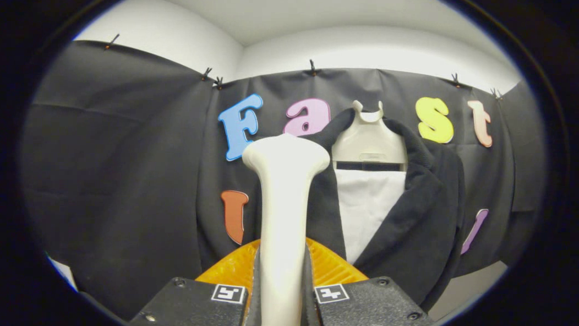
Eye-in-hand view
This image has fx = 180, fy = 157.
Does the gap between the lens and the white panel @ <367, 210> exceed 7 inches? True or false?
true
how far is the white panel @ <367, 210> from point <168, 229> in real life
30.1 inches
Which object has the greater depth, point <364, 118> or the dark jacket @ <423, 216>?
point <364, 118>
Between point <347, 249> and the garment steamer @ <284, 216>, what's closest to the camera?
the garment steamer @ <284, 216>
